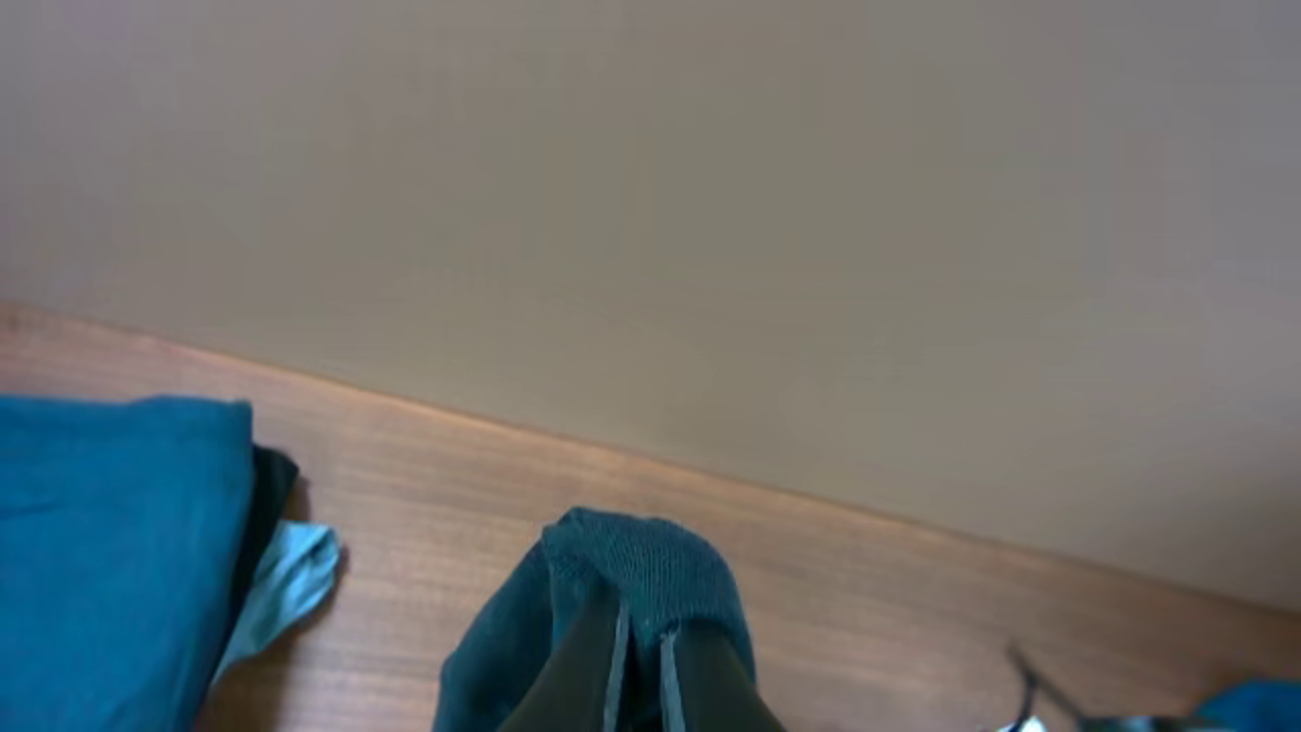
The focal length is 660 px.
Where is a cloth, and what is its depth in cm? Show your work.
Position in the image: (299, 560)
Endpoints: (248, 595), (304, 617)
Span in the image = sqrt((304 - 248)**2 + (617 - 595)**2) = 60 px
Physical span ~ 4.1 cm
Distance = focal length * physical span / span in the image = 660 * 4.1 / 60 = 45.1 cm
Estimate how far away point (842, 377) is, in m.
0.552
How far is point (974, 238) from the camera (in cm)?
44.6
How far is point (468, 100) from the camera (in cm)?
41.1
